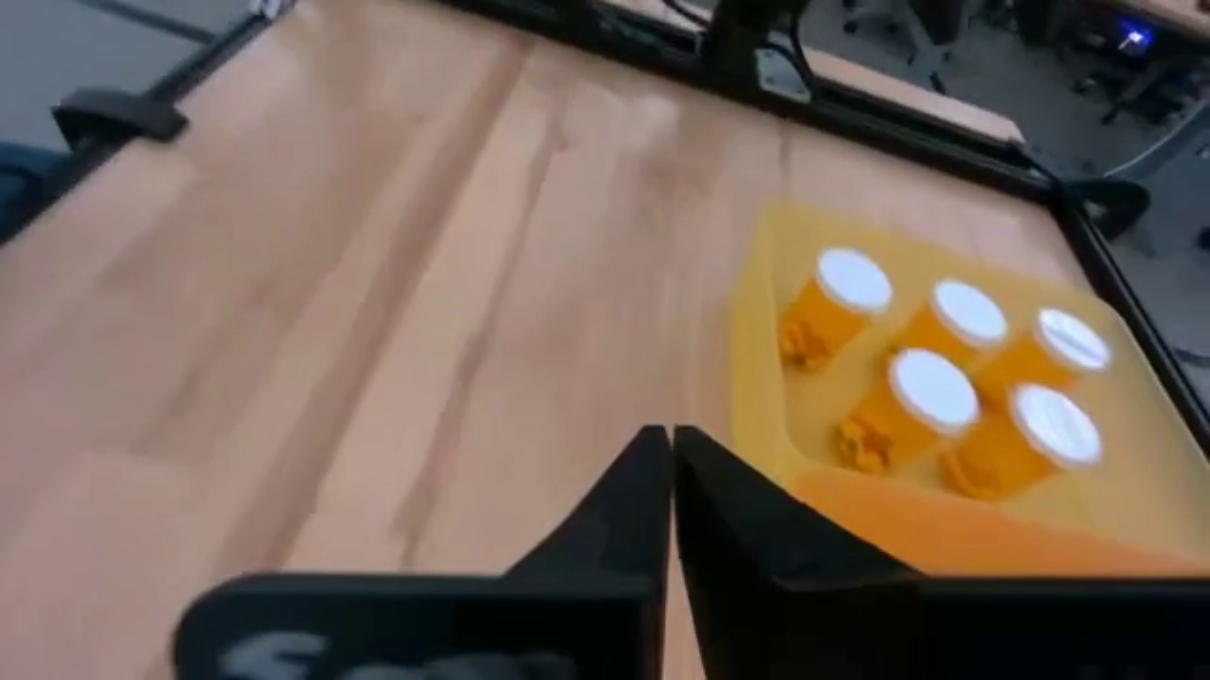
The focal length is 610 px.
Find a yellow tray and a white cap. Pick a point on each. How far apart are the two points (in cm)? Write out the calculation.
Yellow tray: at (1131, 503), depth ≈ 35.3 cm
White cap: at (934, 393), depth ≈ 30.0 cm
Difference across the image ≈ 16.0 cm
Depth difference = 35.3 - 30.0 = 5.3 cm
Straight-line distance = sqrt(difference across the image^2 + depth difference^2) = sqrt(16.0^2 + 5.3^2) = 16.9 cm
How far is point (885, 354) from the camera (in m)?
0.404
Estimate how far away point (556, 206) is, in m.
0.415
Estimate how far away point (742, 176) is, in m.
0.500
